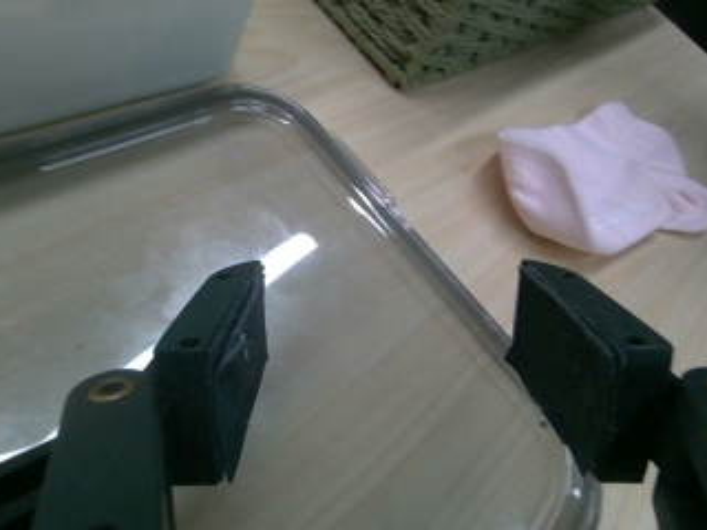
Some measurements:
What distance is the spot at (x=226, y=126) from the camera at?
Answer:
7.1 inches or so.
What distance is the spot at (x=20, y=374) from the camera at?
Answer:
4.6 inches or so.
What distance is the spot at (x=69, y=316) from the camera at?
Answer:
5.0 inches or so.
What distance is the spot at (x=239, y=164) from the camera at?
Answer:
6.9 inches or so.
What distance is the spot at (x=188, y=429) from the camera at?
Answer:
2.9 inches or so.
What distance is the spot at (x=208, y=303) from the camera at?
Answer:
3.4 inches or so.
